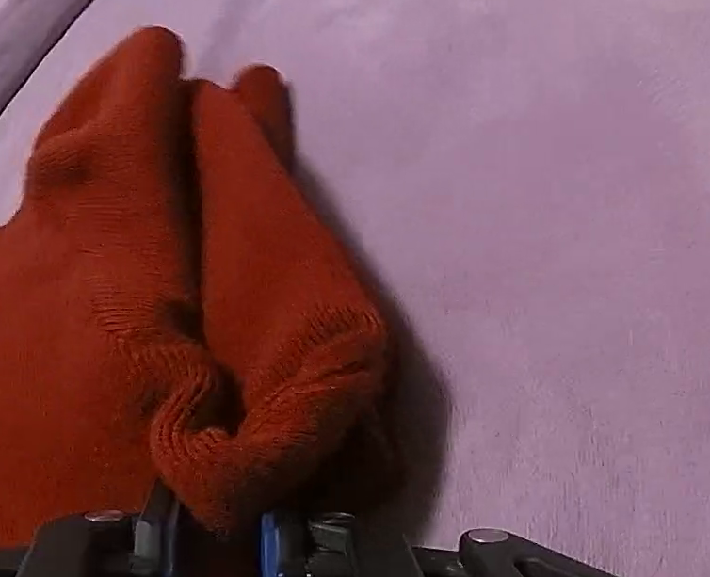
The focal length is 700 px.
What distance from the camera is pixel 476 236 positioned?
17.5cm

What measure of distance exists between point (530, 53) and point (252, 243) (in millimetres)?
103

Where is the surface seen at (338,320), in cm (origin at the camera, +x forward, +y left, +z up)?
(13.8, 0.3, -0.6)

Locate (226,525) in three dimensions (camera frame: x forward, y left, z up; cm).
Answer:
(11.6, 2.1, -4.1)

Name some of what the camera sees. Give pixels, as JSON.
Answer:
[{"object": "red garment", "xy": [72, 323]}]

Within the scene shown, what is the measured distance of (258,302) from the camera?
152 mm

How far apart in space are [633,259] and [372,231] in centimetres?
8.3

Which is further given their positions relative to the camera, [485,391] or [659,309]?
[485,391]

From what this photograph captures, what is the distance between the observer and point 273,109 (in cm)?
25.2

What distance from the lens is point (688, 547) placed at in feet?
0.33

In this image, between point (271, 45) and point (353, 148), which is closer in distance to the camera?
point (353, 148)

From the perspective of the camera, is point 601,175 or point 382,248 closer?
point 601,175

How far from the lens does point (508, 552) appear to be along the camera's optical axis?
0.09 metres

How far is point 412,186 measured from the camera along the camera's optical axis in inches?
7.88

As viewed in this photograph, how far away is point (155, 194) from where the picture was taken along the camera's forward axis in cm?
18.2

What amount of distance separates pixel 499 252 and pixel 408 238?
32 millimetres

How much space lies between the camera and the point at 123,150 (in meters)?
0.19
